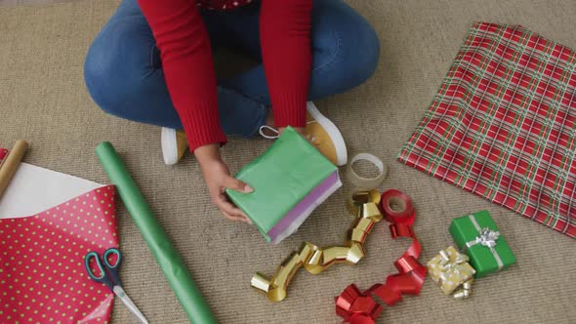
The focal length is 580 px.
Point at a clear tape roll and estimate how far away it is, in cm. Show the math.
Position in the image: (363, 180)
Endpoints: (347, 168), (387, 174)
Size in the image = √((387 - 347)² + (174 - 168)²) = 40 px
Real size ≈ 9.6 cm
Distance from the camera = focal length × real size / size in the image = 580 × 9.6 / 40 = 139.2 cm
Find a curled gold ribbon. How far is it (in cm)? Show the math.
Position in the image: (326, 254)
Endpoints: (265, 293), (379, 209)
Size in the image = √((379 - 265)² + (293 - 209)²) = 142 px
Real size ≈ 31.2 cm
Distance from the camera = focal length × real size / size in the image = 580 × 31.2 / 142 = 127.4 cm
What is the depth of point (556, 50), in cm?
159.2
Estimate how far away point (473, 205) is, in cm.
137.3
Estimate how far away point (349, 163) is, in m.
1.401
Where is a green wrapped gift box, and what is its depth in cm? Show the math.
Position in the image: (285, 185)
Endpoints: (254, 223), (315, 148)
Size in the image = √((315 - 254)² + (223 - 148)²) = 97 px
Real size ≈ 19.4 cm
Distance from the camera = focal length × real size / size in the image = 580 × 19.4 / 97 = 116.0 cm
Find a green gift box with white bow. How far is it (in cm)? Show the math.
Position in the image: (482, 243)
Endpoints: (460, 217), (503, 269)
Size in the image = √((503 - 460)² + (269 - 217)²) = 67 px
Real size ≈ 15.0 cm
Distance from the camera = focal length × real size / size in the image = 580 × 15.0 / 67 = 129.9 cm
